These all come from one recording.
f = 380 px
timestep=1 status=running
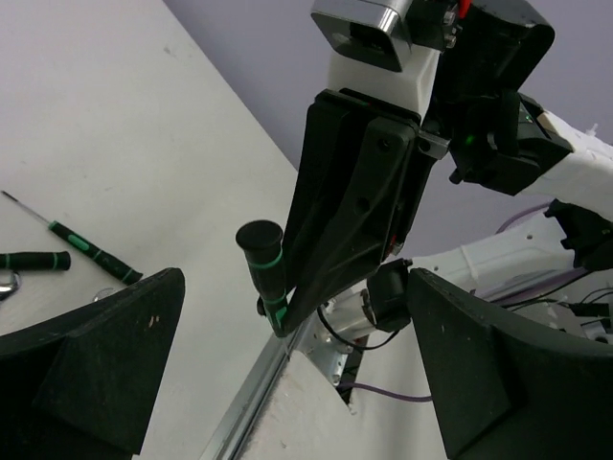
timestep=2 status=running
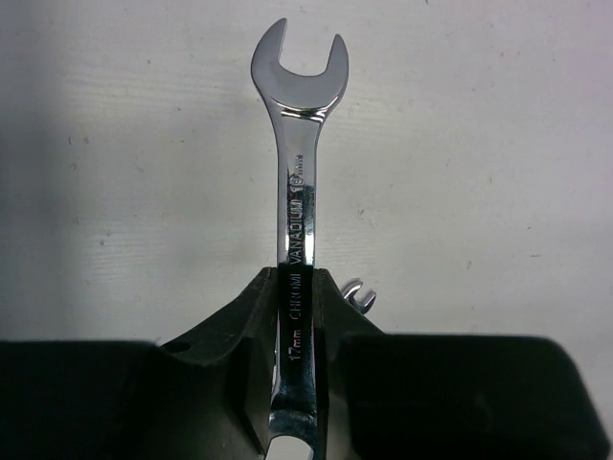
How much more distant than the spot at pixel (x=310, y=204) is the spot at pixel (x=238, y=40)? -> About 2.9 inches
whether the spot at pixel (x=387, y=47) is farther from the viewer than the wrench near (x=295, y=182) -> Yep
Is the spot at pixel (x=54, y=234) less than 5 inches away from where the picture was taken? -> Nope
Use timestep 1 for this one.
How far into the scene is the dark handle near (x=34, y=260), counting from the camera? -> About 12.6 inches
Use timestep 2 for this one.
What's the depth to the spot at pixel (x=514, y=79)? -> About 9.9 inches
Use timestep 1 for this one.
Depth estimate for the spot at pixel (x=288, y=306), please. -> About 8.2 inches
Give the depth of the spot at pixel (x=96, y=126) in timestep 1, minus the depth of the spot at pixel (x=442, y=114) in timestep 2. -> 8.2 inches
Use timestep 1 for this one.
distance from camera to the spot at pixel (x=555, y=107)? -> About 25.0 inches
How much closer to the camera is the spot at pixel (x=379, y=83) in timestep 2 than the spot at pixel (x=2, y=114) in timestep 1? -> 5.6 inches
